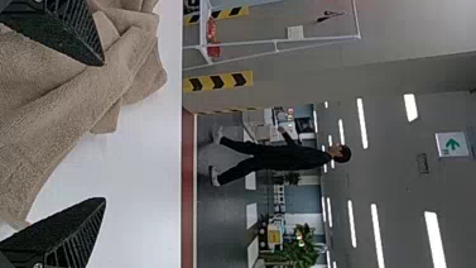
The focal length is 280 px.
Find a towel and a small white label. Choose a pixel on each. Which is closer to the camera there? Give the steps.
Towel: pixel (57, 99), depth: about 24.3 cm
Small white label: pixel (452, 146), depth: about 256.4 cm
Depths: 24.3 < 256.4
Closer: towel
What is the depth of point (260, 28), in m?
2.332
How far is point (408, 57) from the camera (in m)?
1.956
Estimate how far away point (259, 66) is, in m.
2.277
